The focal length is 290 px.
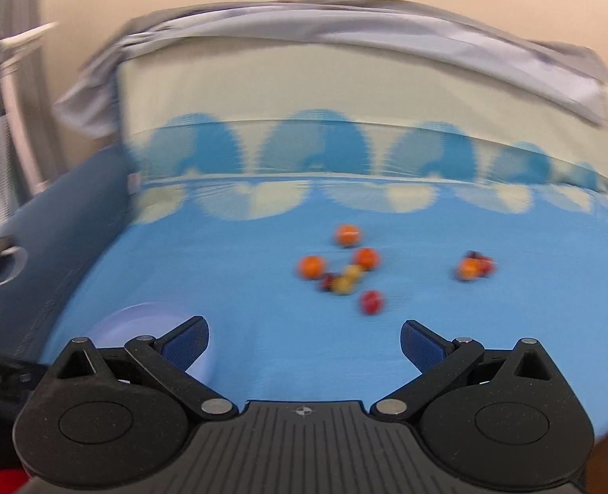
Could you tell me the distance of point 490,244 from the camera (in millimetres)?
492

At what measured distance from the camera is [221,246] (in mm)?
545

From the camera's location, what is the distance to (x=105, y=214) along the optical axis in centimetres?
53.2

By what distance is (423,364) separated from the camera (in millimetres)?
104

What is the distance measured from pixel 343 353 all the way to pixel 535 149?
78.5 cm

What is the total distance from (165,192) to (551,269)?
876 millimetres

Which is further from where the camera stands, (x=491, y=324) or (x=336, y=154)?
(x=336, y=154)

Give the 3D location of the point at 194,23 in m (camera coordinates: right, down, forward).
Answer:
(-0.264, -0.540, 0.527)

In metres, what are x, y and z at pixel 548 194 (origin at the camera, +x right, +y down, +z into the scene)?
(0.707, -0.156, 0.630)

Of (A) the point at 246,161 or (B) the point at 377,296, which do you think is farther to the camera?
(A) the point at 246,161

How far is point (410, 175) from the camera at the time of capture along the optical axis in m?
0.682

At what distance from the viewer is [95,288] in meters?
0.437

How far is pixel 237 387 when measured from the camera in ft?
0.992

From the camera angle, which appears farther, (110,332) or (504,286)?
(504,286)

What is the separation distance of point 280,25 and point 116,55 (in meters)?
0.427

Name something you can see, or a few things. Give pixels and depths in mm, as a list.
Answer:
- backrest (347, 97): 607 mm
- plate (145, 322): 366 mm
- red fruit (372, 301): 379 mm

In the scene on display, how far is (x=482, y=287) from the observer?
40.7 centimetres

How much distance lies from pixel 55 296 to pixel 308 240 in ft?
1.545
